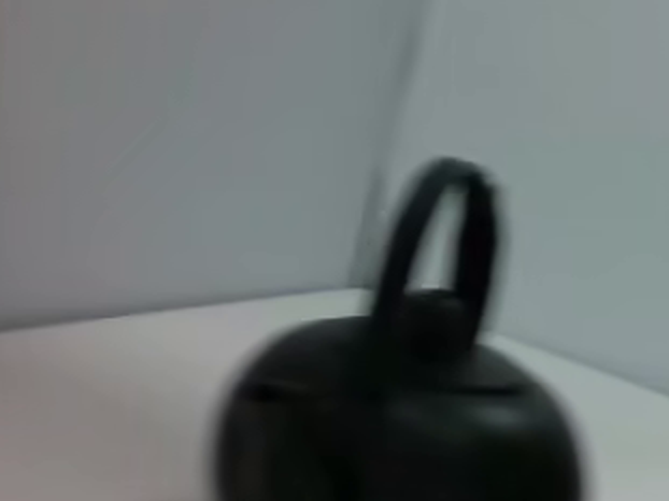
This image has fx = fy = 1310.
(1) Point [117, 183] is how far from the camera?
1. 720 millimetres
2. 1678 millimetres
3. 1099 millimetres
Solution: 1
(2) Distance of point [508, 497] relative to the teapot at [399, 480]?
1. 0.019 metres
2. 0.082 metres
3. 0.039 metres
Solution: 3
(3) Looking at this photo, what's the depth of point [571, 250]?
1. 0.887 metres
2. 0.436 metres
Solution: 1
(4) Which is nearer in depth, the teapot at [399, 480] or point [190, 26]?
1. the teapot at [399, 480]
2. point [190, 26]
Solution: 1
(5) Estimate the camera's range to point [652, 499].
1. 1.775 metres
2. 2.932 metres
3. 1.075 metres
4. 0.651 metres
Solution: 4
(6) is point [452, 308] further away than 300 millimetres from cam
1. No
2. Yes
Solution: 2
